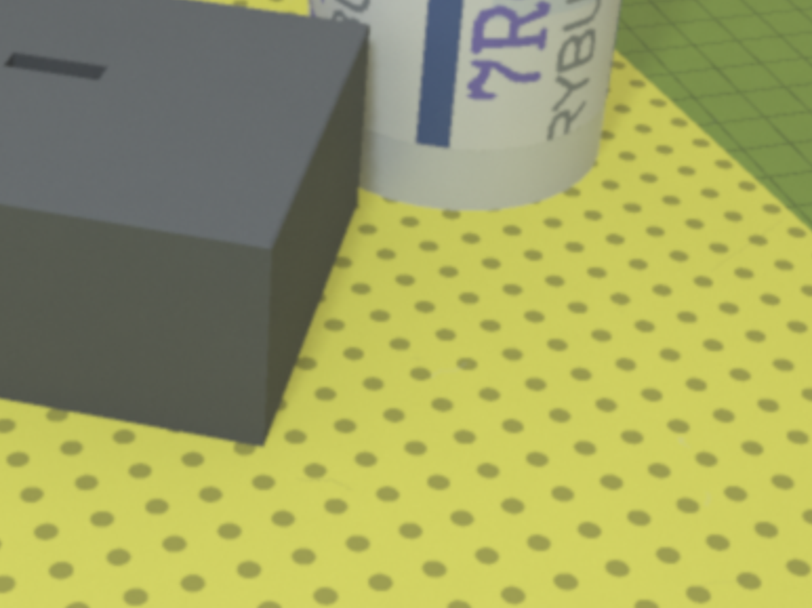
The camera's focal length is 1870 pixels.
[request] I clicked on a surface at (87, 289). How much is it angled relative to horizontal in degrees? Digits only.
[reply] 90
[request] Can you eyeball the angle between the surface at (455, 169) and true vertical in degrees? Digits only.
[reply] 0
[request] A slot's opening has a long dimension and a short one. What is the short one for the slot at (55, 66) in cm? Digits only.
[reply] 0.6
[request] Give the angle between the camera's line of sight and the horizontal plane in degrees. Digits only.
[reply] 36
